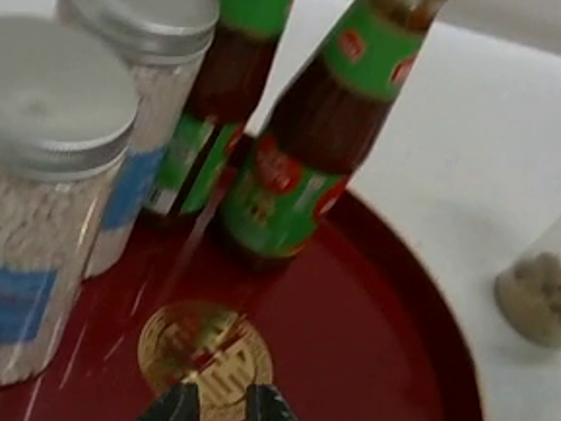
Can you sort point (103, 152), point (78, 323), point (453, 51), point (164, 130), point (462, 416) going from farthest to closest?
point (453, 51) → point (462, 416) → point (78, 323) → point (164, 130) → point (103, 152)

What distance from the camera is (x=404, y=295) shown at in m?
0.454

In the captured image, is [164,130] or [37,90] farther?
[164,130]

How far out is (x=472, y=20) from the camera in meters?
0.757

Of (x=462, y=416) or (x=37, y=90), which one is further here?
(x=462, y=416)

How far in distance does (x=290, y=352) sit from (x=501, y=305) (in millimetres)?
173

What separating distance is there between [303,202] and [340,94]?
6.3cm

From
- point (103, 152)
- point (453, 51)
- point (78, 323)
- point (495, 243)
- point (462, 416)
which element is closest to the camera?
point (103, 152)

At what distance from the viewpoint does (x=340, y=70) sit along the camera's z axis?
33.9 cm

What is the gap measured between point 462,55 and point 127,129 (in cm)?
52.1

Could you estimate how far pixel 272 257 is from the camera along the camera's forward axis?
1.348 feet

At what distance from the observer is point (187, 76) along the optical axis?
29.5cm

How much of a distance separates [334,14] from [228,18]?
338 millimetres

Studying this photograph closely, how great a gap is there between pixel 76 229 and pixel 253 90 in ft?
0.432

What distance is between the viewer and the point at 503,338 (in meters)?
0.483

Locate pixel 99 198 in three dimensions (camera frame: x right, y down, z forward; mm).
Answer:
(-59, -4, 248)

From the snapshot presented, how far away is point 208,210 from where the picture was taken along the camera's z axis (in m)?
0.434

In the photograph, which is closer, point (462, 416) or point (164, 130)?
point (164, 130)

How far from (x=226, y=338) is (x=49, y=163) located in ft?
0.614

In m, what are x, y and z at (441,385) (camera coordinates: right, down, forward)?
(0.091, 0.099, 0.423)

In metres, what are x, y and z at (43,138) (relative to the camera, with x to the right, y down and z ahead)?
(-0.067, -0.020, 0.217)

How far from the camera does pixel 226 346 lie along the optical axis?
0.382m

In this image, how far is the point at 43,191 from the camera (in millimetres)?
228
